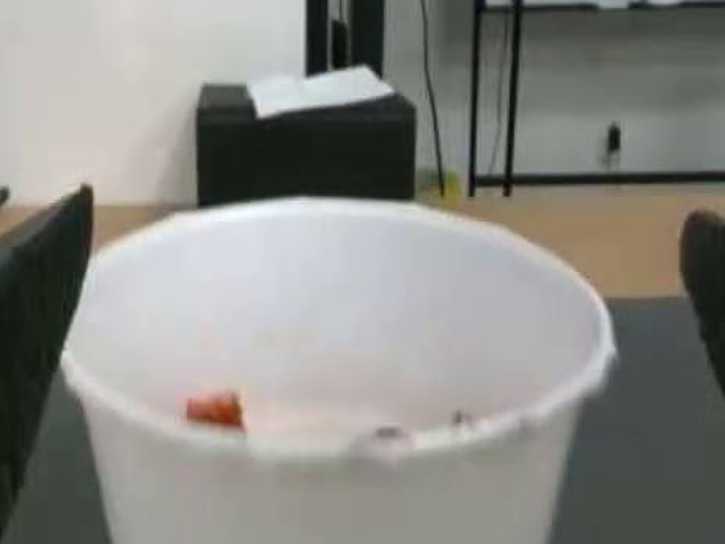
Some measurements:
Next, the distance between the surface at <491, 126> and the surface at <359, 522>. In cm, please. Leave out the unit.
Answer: 297.4
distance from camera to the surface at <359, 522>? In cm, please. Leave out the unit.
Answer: 24.9
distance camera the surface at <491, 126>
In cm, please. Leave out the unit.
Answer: 313.0
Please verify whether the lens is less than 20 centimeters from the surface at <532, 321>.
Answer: no
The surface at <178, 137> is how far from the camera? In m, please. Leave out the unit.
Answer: 0.797
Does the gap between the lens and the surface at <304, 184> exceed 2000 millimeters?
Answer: no
